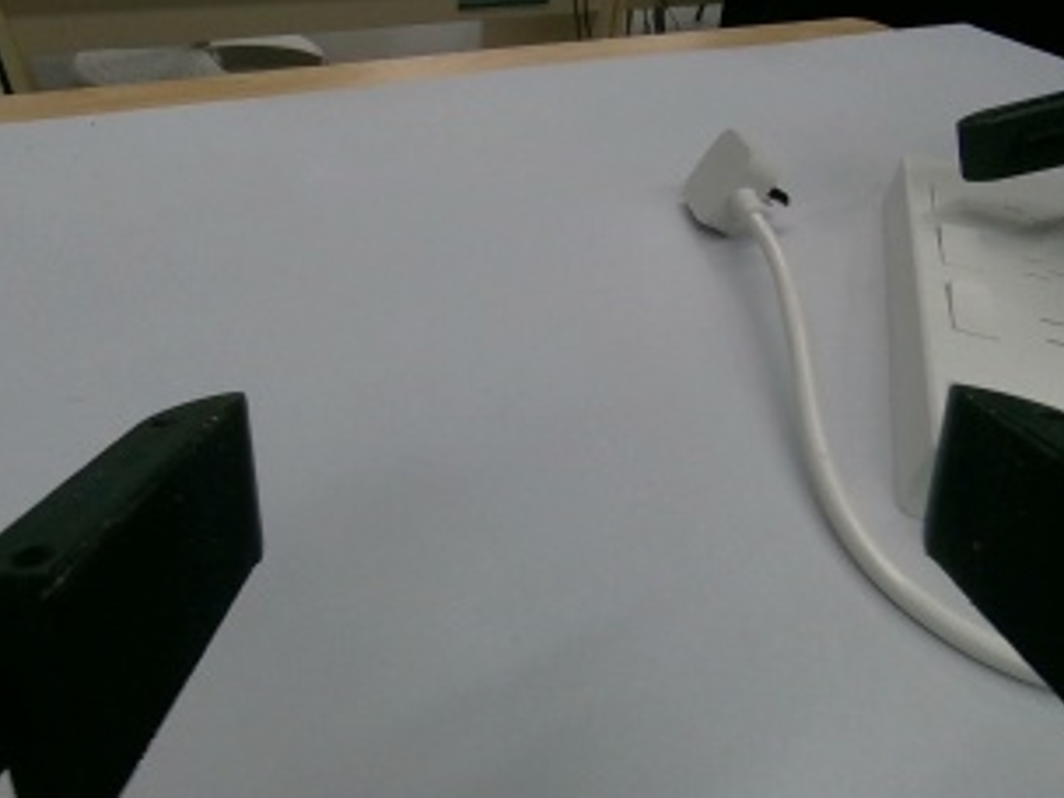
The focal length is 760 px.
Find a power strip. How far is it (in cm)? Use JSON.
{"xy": [1027, 313], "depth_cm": 25.0}
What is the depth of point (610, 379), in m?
0.246
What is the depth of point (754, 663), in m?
0.172
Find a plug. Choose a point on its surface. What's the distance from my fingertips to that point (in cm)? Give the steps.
Where the fingertips would meet: at (576, 428), depth ≈ 11.4 cm
Plug: at (729, 169), depth ≈ 31.2 cm
Forward = object depth - fingertip depth = 31.2 - 11.4 = 19.8 cm
Right of the fingertips ≈ 8.0 cm
Down from the fingertips ≈ -9.3 cm
Total distance = √(forward² + right² + down²) = √(19.8² + 8.0² + (-9.3)²) = 23.3 cm
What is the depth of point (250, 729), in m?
0.153
